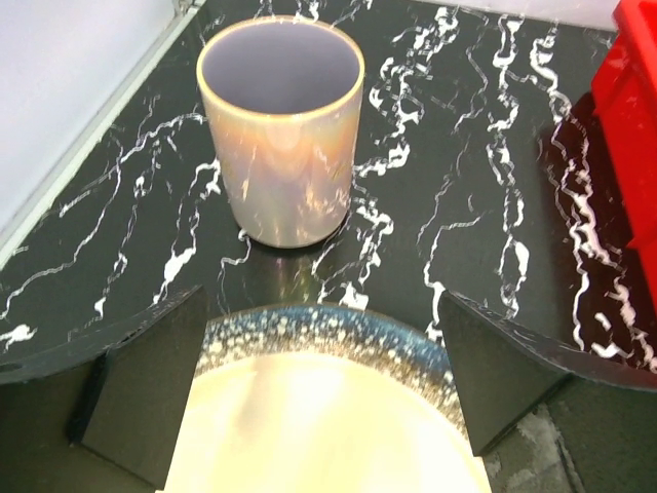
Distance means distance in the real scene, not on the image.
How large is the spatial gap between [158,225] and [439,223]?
0.206 metres

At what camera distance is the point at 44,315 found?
9.78 inches

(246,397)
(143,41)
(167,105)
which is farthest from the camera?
(143,41)

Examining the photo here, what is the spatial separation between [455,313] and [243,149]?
0.135 m

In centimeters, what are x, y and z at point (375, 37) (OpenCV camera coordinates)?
(4.8, -22.7, 42.4)

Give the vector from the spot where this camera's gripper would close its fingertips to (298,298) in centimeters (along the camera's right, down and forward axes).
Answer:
(-1.9, 1.2, 11.2)

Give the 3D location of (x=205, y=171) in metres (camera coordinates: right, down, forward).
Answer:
(-0.098, -0.063, 0.316)

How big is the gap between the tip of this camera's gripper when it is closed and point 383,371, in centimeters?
9.8

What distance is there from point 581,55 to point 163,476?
1.699ft

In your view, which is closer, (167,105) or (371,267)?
(371,267)

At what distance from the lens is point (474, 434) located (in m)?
0.113

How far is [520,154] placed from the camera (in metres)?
0.339

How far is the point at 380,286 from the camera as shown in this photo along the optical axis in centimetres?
26.8

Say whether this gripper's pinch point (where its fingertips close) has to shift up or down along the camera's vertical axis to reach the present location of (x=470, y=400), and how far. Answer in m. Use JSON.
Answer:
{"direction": "down", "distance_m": 0.025}

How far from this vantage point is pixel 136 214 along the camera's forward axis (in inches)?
11.50

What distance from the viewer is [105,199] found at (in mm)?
298

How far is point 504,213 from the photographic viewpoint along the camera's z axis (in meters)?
0.306

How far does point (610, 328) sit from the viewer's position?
0.258 metres

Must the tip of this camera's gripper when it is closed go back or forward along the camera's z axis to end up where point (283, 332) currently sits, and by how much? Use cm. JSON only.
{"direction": "forward", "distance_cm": 8.3}

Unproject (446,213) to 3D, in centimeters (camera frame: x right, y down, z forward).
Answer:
(8.8, -2.8, 30.3)

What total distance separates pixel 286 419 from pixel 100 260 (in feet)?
0.550

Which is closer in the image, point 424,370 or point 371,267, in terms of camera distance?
point 424,370

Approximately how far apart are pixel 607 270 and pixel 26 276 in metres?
0.398

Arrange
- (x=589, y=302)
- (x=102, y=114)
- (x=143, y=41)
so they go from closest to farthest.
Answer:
1. (x=589, y=302)
2. (x=102, y=114)
3. (x=143, y=41)

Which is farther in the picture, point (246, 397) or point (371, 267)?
point (371, 267)

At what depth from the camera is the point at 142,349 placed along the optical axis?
3.83 inches

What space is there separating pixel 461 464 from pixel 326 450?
0.070m
